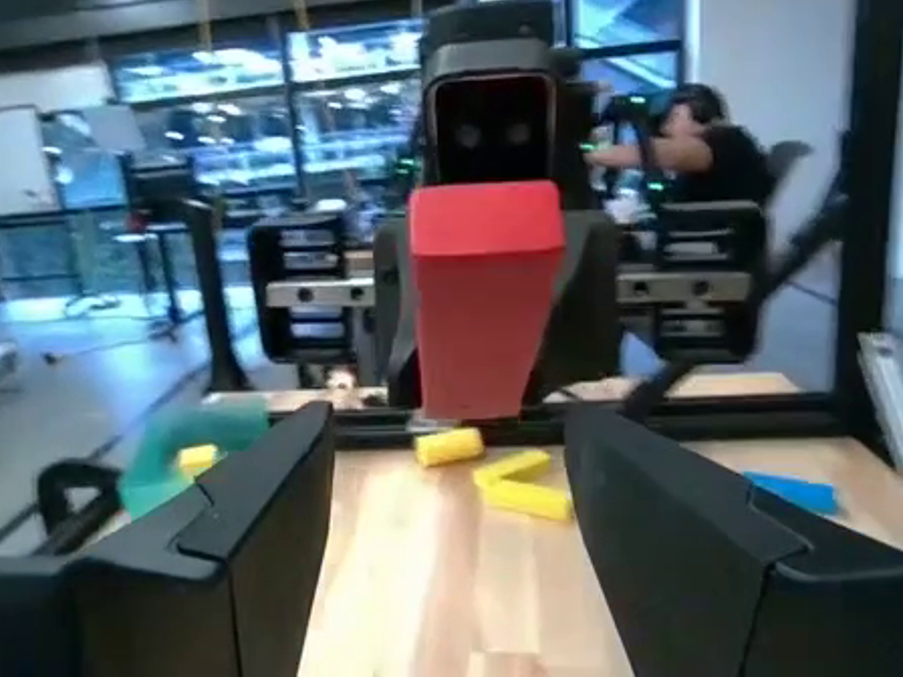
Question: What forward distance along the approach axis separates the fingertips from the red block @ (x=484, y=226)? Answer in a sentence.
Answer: For the fingertips to be even with the red block @ (x=484, y=226), the arm must advance 0.013m.

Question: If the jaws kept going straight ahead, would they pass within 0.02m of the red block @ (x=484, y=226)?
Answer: nope

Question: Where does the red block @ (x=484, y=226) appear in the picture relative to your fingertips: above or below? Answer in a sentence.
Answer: In the picture, the red block @ (x=484, y=226) is above the fingertips.

